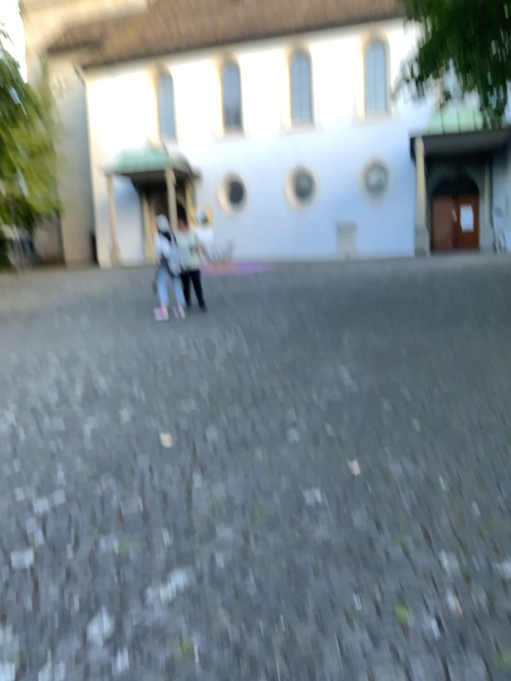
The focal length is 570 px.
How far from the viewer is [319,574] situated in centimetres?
222

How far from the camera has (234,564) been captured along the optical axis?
2344 millimetres

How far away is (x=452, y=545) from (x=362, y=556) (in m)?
0.38

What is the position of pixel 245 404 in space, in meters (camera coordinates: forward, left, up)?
(4.60, 0.08, -0.58)

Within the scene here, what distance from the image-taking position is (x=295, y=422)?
4.09 metres

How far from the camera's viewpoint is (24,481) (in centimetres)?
340

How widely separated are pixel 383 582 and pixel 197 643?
719mm

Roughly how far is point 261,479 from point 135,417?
5.24 feet

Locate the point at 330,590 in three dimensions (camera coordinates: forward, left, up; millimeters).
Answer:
(2109, -279, -951)

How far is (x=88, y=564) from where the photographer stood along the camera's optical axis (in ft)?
7.95

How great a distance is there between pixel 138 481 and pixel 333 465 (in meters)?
1.12

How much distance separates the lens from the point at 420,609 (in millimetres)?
1965

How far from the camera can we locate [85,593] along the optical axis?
2.22 meters

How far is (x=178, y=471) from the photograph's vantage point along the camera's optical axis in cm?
337

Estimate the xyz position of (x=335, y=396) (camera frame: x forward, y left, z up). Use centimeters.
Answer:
(466, -66, -52)

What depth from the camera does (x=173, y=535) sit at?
2619 millimetres

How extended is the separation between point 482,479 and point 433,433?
2.43ft
